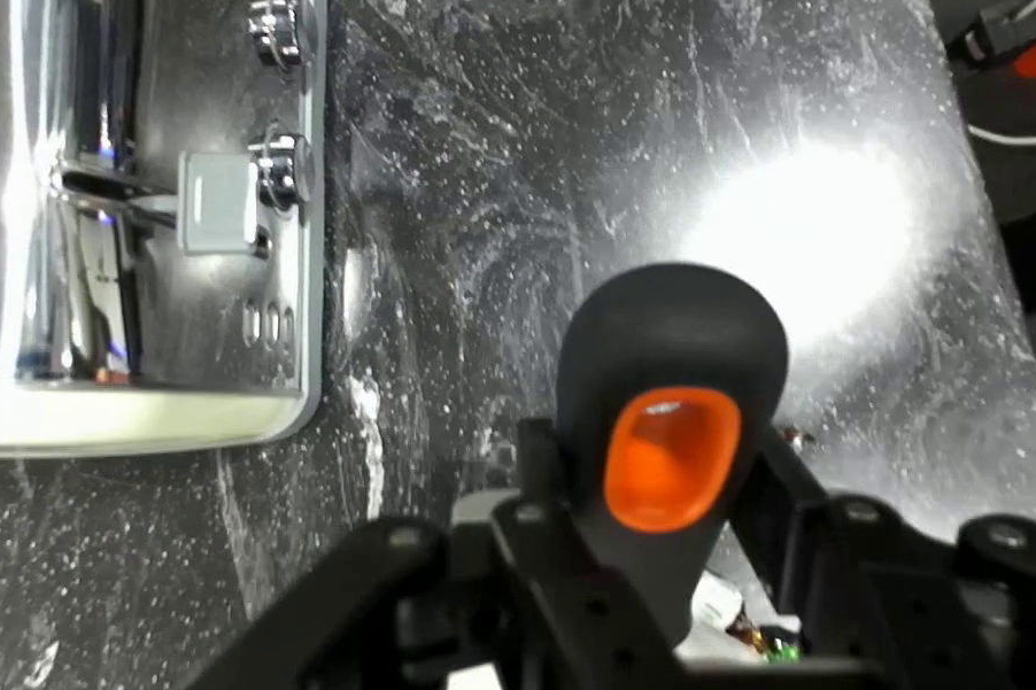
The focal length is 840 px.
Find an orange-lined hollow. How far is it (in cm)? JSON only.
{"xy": [678, 427], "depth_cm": 15.0}
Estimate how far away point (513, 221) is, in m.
0.380
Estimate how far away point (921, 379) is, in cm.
35.9
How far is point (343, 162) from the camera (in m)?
0.390
